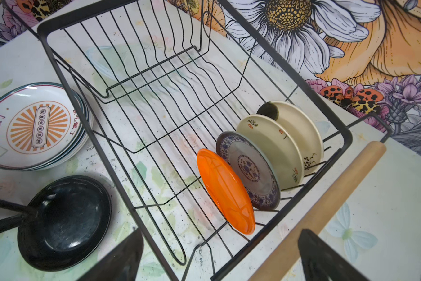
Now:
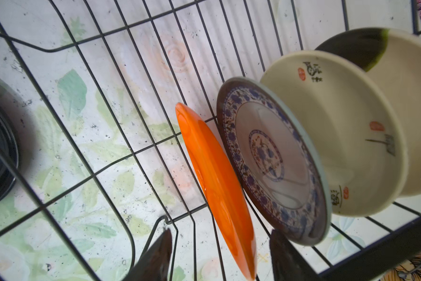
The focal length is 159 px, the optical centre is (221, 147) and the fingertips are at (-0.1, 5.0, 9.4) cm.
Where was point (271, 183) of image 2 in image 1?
[254, 184]
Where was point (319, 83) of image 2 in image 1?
[257, 126]
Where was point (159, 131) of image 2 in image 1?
[187, 181]
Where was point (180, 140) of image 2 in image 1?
[201, 181]
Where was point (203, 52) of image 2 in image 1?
[204, 135]
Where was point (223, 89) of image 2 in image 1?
[218, 140]
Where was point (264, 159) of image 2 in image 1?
[249, 170]
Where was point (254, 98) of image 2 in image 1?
[235, 139]
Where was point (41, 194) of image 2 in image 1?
[115, 245]
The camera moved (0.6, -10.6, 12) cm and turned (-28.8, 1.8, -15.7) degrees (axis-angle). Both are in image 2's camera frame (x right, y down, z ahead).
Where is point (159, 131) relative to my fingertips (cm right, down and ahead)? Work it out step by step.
Match in image 1: (187, 181)
Lens distortion: small, but non-square pixels can throw off triangulation
Estimated depth ≈ 21.2 cm
Right of the camera = (x - centre x) · depth / focal length = (159 - 221) · 21.2 / 159 = -8.3 cm
Down from the camera = (y - centre y) · depth / focal length = (131 - 147) · 21.2 / 159 = -2.1 cm
From the fingertips = (right, down, depth) - fingertips = (-8.3, -2.1, 21.2) - (-0.1, 5.0, 9.4) = (-8.2, -7.1, 11.8) cm
Between the fingers? no
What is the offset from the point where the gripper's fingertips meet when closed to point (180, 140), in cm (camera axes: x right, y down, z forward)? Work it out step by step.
Match in image 1: (201, 181)
Lens distortion: small, but non-square pixels can throw off triangulation
Estimated depth ≈ 21.9 cm
Right of the camera = (x - centre x) · depth / focal length = (180 - 221) · 21.9 / 159 = -5.6 cm
Down from the camera = (y - centre y) · depth / focal length = (140 - 147) · 21.9 / 159 = -1.0 cm
From the fingertips = (right, down, depth) - fingertips = (-5.6, -1.0, 21.9) - (-0.1, 5.0, 9.4) = (-5.5, -6.0, 12.5) cm
Between the fingers? no
